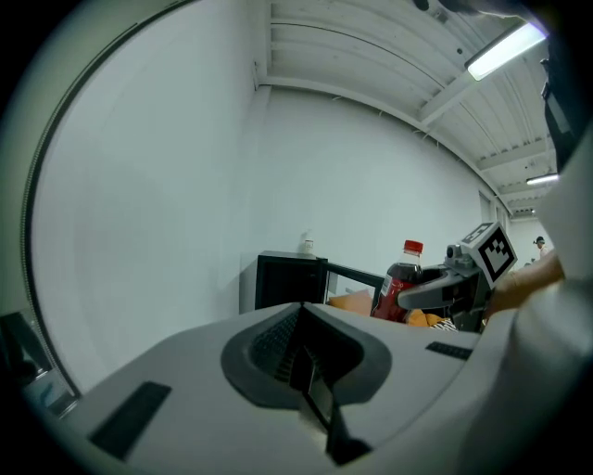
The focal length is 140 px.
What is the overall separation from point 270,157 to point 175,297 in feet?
3.922

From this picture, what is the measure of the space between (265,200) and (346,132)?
3.617 ft

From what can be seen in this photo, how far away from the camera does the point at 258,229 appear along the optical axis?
1100mm

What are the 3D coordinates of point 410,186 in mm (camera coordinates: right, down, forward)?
(1273, -570, 1298)

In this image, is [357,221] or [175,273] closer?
[175,273]

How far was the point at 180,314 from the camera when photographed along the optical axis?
491 mm

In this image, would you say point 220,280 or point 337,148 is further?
point 337,148

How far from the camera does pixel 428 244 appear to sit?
1.324 m

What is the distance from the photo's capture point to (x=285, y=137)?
113.7cm

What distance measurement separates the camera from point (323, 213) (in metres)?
1.164

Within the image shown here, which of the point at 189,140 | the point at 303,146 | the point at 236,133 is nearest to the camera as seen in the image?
the point at 189,140

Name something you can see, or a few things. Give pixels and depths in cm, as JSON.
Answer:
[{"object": "bottle", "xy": [400, 284], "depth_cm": 16.3}, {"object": "fridge", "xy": [287, 278], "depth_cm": 80.8}]

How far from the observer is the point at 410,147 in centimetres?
132.6

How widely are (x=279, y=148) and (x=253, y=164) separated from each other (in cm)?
28.0

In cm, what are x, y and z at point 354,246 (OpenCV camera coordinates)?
(49.9, 9.3, 119.3)

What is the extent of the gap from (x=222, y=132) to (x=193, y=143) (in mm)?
334

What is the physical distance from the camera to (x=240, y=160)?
103.8 centimetres

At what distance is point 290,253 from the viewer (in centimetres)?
100.9
